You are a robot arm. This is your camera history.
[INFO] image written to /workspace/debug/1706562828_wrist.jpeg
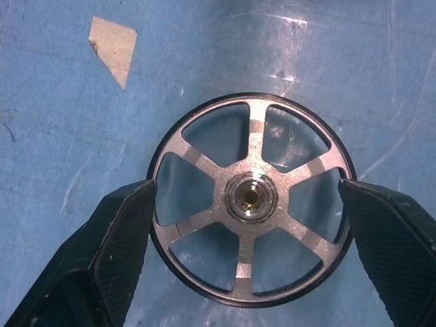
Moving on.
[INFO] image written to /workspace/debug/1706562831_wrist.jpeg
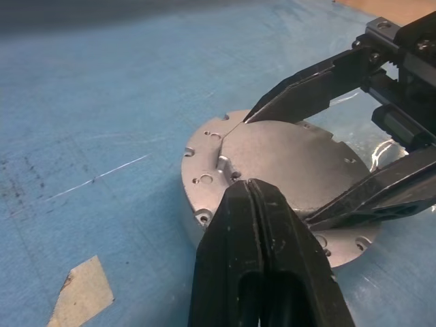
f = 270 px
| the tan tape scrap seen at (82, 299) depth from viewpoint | 11.4 centimeters |
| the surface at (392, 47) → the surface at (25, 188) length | 20.7 centimeters |
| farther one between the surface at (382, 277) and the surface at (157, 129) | The surface at (157, 129) |
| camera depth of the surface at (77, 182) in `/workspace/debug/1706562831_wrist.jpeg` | 15.9 centimeters |
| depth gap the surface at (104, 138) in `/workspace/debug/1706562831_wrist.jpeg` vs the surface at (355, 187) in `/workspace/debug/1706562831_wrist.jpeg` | 9.1 centimeters |
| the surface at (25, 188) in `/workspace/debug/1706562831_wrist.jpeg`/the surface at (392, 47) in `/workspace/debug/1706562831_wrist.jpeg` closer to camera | The surface at (392, 47) in `/workspace/debug/1706562831_wrist.jpeg` |
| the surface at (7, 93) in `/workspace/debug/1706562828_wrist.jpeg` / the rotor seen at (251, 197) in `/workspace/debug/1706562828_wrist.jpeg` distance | 14.2 centimeters |
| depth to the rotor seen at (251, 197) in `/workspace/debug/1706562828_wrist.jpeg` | 10.1 centimeters |
